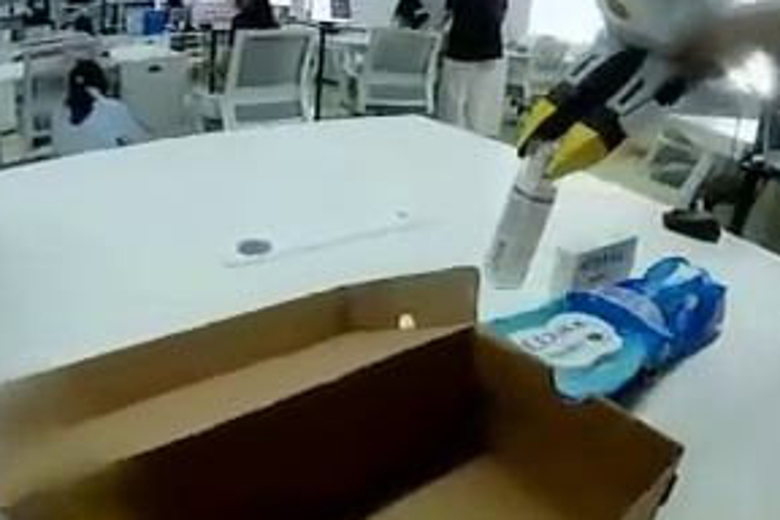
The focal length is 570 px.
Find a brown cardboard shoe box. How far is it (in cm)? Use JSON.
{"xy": [383, 494], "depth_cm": 33.2}
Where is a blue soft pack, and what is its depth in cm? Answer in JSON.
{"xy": [605, 339], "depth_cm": 45.0}
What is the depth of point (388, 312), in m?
0.433
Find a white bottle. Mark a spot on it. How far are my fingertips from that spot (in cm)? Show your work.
Where the fingertips would meet: at (425, 501), depth ~ 12.4 cm
White bottle: at (526, 212), depth ~ 42.3 cm
Forward = object depth - fingertip depth = 42.3 - 12.4 = 29.9 cm
Right of the fingertips ~ 7.0 cm
Down from the fingertips ~ -10.2 cm
Total distance = sqrt(forward**2 + right**2 + down**2) = sqrt(29.9**2 + 7.0**2 + (-10.2)**2) = 32.4 cm
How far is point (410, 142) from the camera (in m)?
1.141
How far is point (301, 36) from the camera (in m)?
2.534
